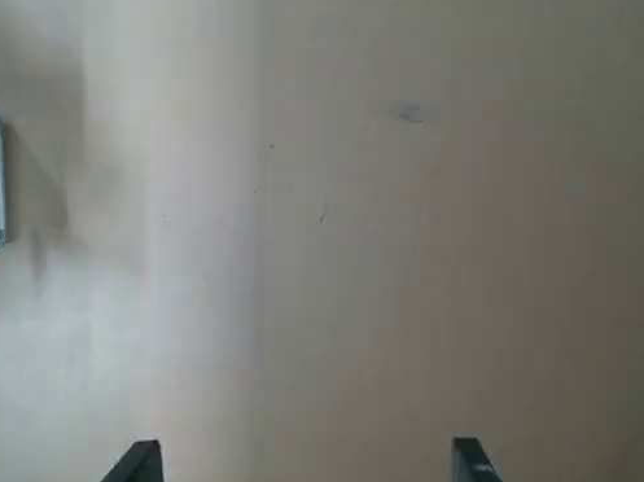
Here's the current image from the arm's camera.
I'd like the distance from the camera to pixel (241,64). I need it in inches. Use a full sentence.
In this image, the depth of pixel (241,64) is roughly 23.2 in.
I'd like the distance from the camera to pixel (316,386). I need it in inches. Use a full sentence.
In this image, the depth of pixel (316,386) is roughly 24.3 in.
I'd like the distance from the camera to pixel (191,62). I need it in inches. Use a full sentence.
In this image, the depth of pixel (191,62) is roughly 23.4 in.
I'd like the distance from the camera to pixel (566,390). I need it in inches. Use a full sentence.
In this image, the depth of pixel (566,390) is roughly 23.2 in.
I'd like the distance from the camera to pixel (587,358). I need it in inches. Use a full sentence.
In this image, the depth of pixel (587,358) is roughly 23.0 in.
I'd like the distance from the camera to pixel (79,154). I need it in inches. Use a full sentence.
In this image, the depth of pixel (79,154) is roughly 24.3 in.
